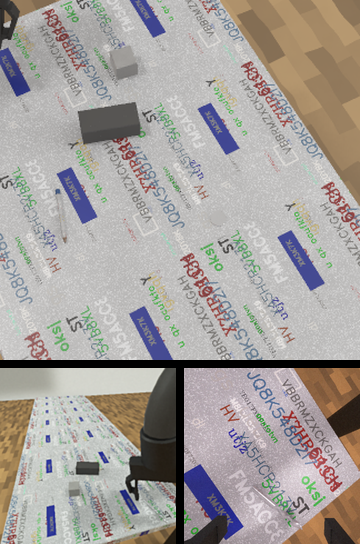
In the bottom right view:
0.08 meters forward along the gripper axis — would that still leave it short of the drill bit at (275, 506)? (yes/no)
No

